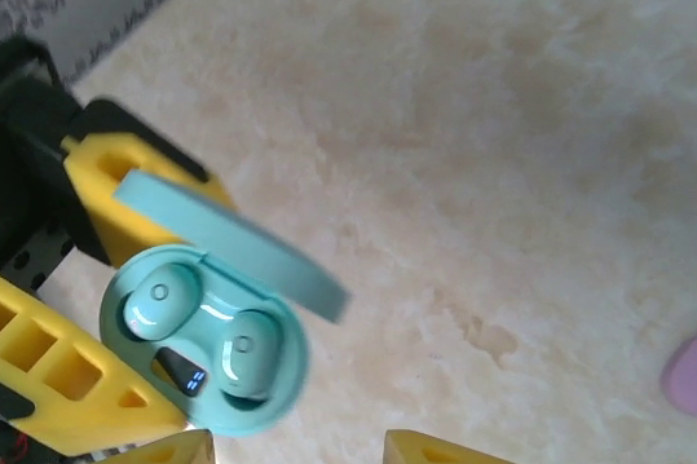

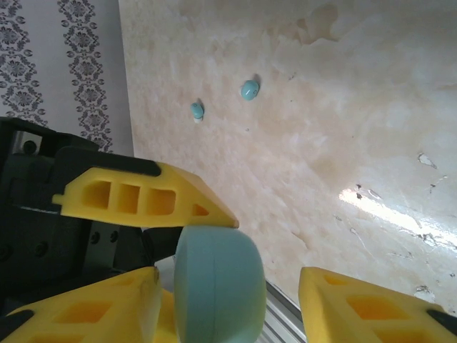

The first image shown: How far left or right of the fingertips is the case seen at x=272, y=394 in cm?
Roughly 0.7 cm left for the case seen at x=272, y=394.
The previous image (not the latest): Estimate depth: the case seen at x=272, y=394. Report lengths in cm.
The depth is 12.8 cm.
